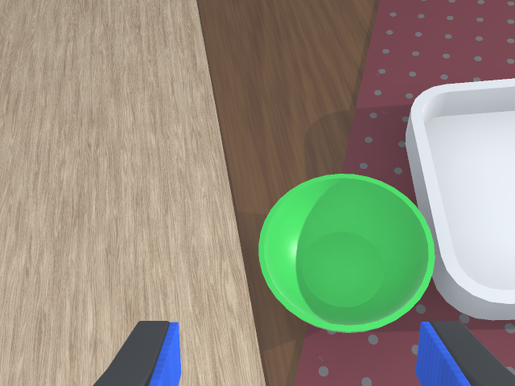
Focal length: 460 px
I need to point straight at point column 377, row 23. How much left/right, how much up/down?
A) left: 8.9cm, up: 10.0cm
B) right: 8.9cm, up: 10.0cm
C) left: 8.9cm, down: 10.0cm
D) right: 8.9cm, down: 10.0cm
B)

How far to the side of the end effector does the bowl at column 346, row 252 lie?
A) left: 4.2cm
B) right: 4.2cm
B)

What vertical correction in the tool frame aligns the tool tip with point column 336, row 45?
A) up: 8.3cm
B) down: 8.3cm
A)

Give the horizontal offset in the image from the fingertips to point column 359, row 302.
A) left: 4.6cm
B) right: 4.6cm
B)

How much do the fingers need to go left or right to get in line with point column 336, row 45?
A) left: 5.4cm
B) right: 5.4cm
B)

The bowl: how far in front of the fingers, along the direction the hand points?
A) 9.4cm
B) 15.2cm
B)

